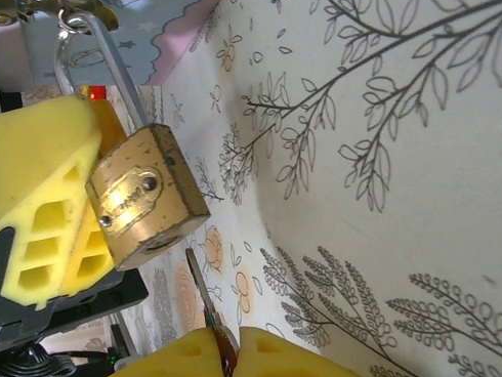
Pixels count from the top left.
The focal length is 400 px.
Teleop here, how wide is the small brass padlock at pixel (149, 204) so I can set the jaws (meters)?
0.027 m
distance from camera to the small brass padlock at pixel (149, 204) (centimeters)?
9.7 cm
